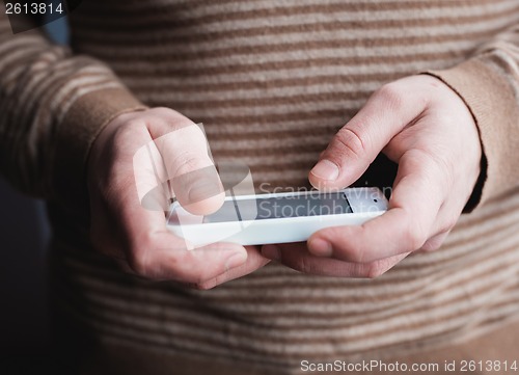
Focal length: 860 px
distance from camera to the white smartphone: 46.8cm
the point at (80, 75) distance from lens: 56.8cm
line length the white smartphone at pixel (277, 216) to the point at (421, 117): 10.5cm
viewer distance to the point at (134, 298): 59.7cm
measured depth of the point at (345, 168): 47.4cm
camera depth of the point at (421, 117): 49.6cm
